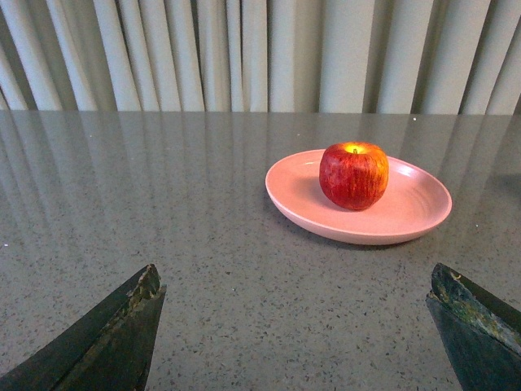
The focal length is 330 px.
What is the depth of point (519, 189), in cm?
41.3
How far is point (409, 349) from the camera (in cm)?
21.0
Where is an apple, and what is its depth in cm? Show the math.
Location: (353, 175)
Edge pixels: (319, 175), (387, 175)
Span in the image = 387 - 319 = 68 px
Physical span: about 6.7 cm
Depth = focal length * physical span / span in the image = 330 * 6.7 / 68 = 32.5 cm
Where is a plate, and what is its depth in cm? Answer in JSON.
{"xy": [415, 204], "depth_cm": 35.5}
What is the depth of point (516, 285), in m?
0.263
